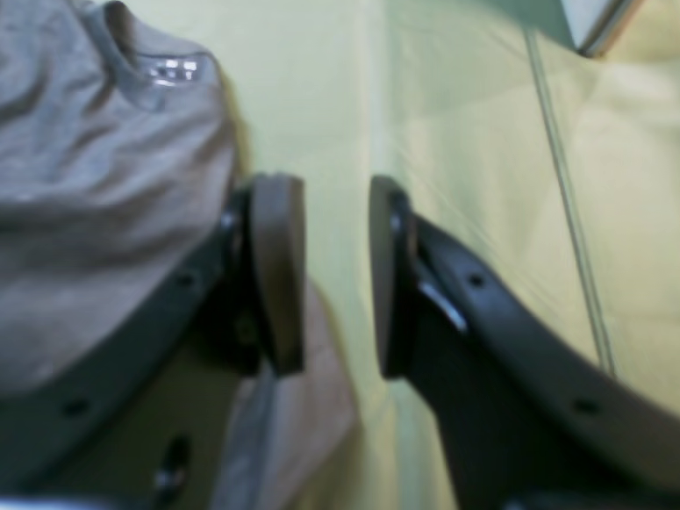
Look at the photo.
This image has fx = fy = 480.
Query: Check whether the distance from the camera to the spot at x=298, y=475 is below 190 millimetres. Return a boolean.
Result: False
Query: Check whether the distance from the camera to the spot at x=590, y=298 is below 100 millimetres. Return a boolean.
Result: False
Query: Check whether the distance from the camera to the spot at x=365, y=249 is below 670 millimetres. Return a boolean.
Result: True
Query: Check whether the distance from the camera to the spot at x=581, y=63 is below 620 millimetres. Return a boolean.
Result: True
